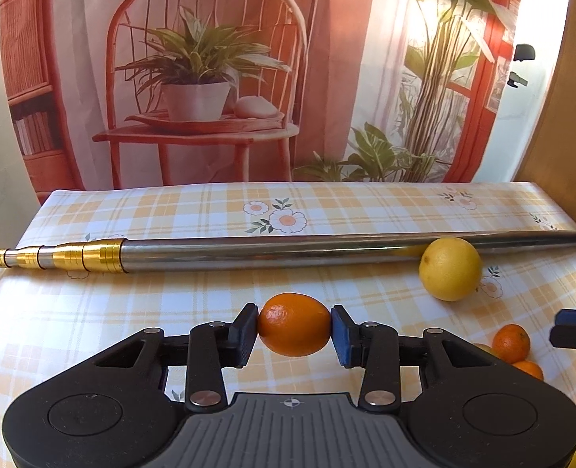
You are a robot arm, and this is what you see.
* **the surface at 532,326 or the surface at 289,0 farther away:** surface at 289,0
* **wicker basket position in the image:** not in the image
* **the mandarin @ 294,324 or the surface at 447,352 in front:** surface at 447,352
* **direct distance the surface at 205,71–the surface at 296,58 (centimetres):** 18
